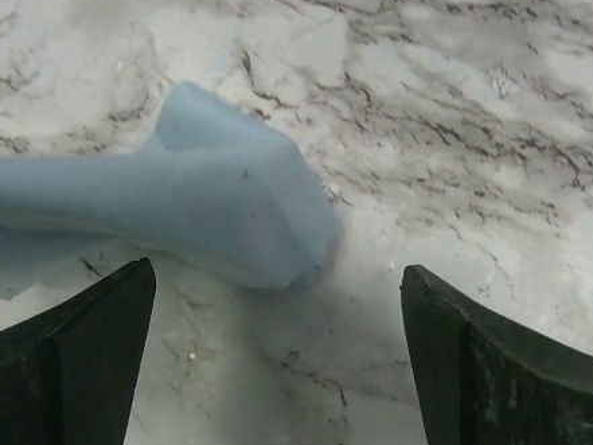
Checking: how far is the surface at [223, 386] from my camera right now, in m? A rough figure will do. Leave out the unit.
0.18
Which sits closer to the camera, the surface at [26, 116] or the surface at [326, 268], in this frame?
surface at [326, 268]
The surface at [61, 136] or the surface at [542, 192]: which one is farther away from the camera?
surface at [61, 136]
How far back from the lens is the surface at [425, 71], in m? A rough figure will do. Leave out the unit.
0.18
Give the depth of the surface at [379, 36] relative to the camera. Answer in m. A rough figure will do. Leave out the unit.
0.19
